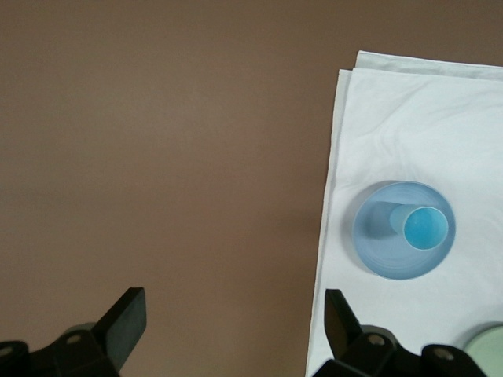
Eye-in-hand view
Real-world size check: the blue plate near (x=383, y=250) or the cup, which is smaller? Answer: cup
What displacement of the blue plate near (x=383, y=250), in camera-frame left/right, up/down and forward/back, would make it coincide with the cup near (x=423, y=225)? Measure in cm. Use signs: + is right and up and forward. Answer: [5.3, 5.5, -4.9]
